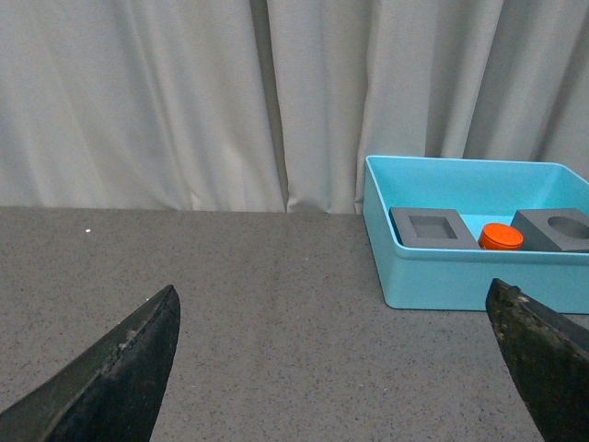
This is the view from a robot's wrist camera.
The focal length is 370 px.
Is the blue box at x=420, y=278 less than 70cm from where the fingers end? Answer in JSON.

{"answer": true}

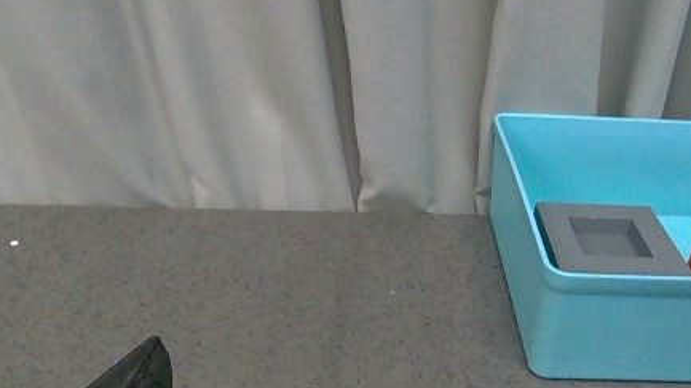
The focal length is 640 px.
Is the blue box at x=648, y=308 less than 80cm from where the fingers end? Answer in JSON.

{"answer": true}

